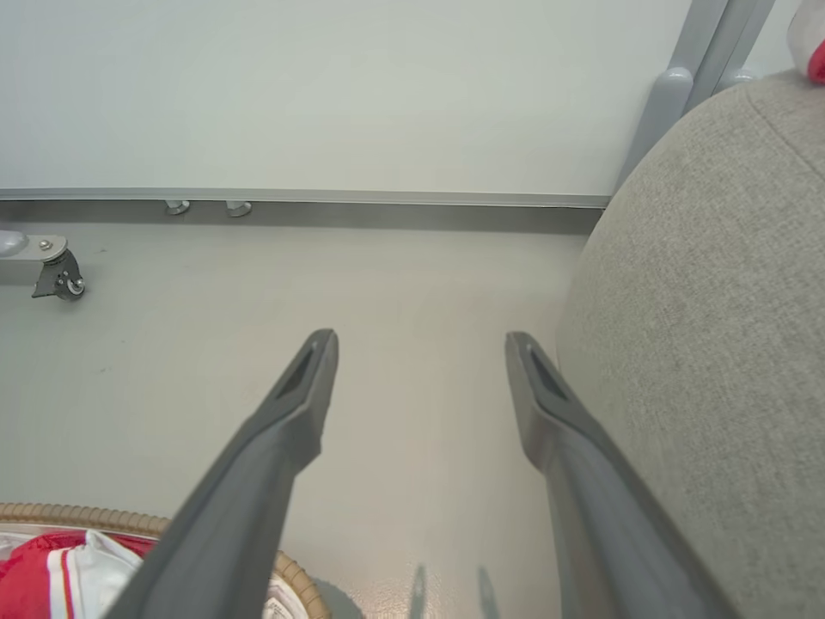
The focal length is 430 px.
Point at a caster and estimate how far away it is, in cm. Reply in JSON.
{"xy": [59, 282], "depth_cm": 56.5}
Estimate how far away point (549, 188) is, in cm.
51.4
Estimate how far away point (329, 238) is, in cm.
64.4
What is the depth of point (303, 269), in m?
0.61
